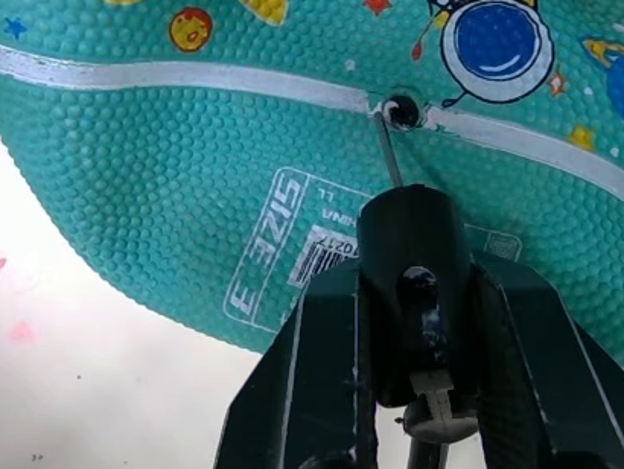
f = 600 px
How far does the camera sit from the hose end fitting at (414, 276) in m? Just the number. 0.08
Compute the depth of the point at (216, 206) in camera coordinates. Measure in m. Just the number. 0.12
I want to know how far the point at (96, 104) is from the camera. Measure in m. Just the number. 0.10
The hose end fitting at (414, 276) and the point at (358, 23): distance in m? Just the number. 0.05
How much distance separates the camera from the point at (358, 23) in m? Just the number. 0.10
For my depth test, please say which of the point at (498, 387) and the point at (399, 159) is the farther object. point at (399, 159)
what is distance of the point at (238, 325) to the camera
Measure in m. Just the number. 0.12
Checking: how far is the point at (303, 410) from my camera right now in m? Just the number. 0.06
